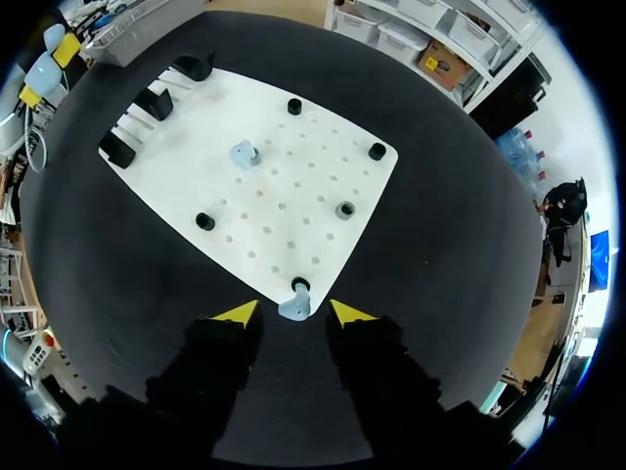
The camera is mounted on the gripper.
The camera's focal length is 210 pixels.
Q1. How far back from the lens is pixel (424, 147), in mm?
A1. 172 mm

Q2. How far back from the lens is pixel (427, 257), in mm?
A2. 155 mm

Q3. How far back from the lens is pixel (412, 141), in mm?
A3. 172 mm

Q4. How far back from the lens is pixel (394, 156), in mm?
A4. 160 mm

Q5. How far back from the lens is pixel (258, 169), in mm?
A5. 152 mm

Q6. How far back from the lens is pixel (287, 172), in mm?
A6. 153 mm

